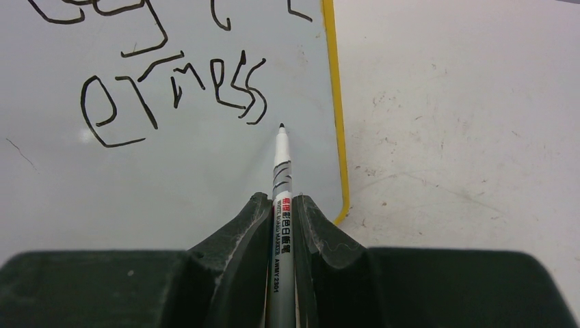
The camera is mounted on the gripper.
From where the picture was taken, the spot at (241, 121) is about 19 cm away.
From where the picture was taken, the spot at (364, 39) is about 39 cm away.
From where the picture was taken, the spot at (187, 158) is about 19 cm away.
